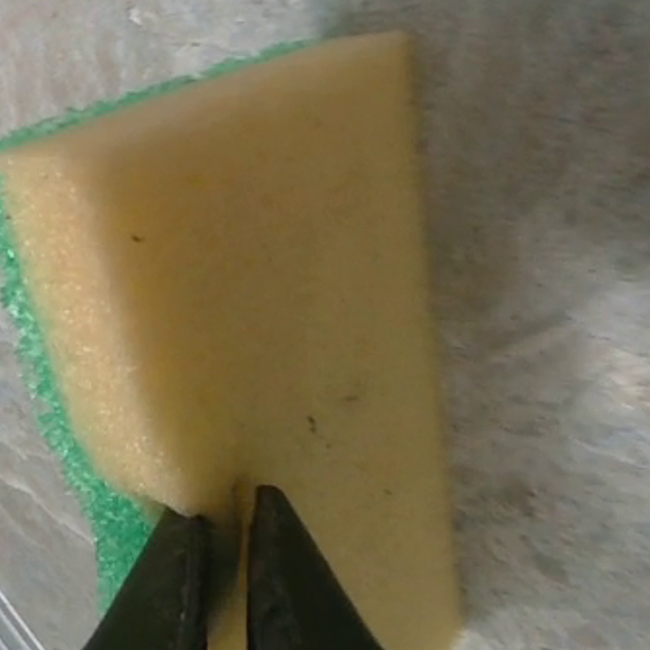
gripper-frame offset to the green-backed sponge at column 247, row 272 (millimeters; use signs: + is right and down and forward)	1, -34, 4
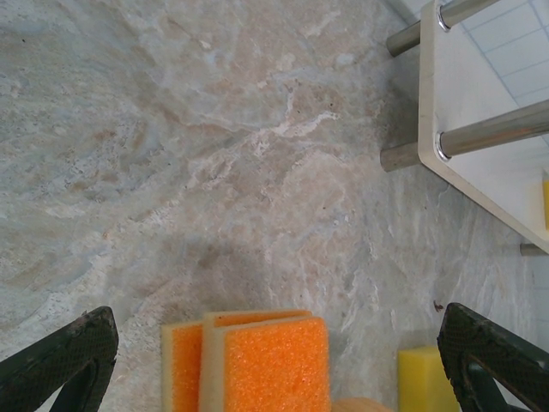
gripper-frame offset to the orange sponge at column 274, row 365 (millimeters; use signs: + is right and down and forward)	-1, 80, 47
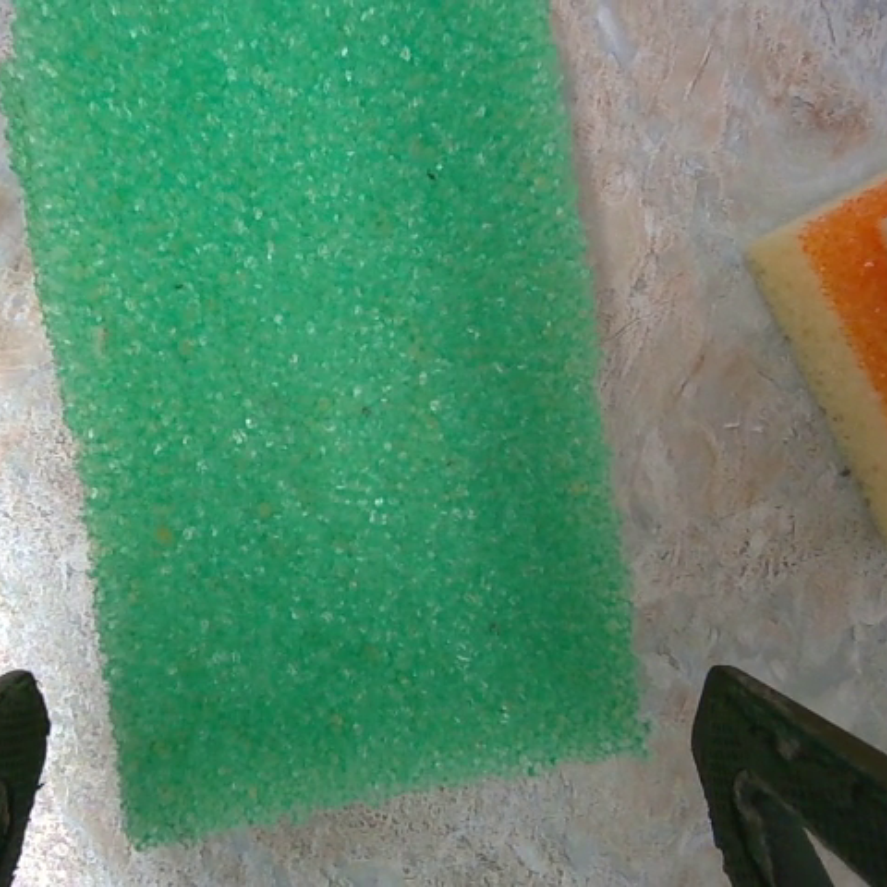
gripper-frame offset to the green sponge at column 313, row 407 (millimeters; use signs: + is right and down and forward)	-10, -24, 45
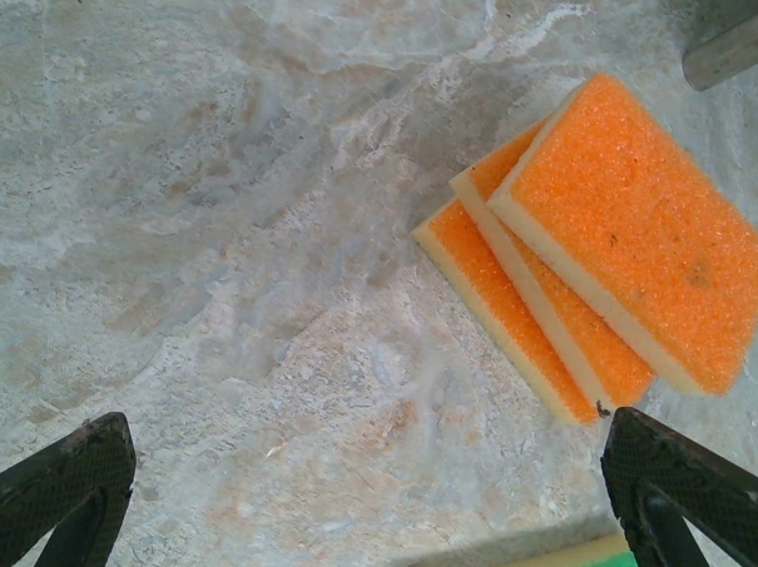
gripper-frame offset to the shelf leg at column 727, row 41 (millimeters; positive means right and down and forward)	200, -61, 228
